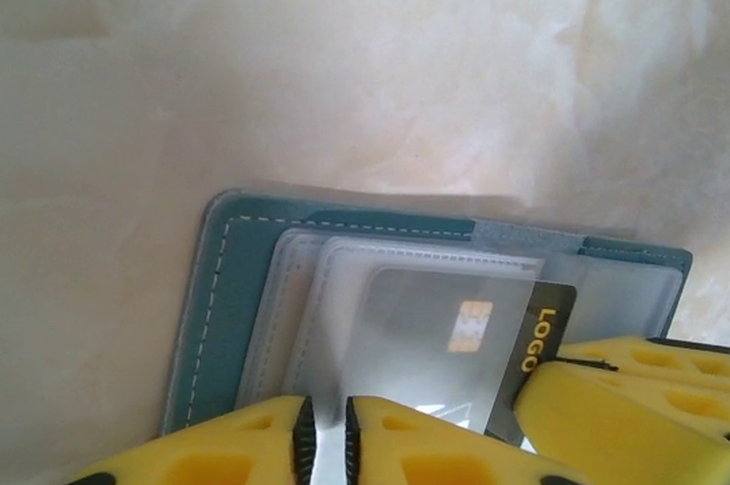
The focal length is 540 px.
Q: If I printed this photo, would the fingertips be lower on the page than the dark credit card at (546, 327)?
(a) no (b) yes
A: b
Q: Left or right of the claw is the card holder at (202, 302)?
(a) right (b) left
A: b
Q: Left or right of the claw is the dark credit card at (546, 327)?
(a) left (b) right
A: b
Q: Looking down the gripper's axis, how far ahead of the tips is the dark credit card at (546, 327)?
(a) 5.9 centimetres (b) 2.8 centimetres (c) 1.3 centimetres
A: b
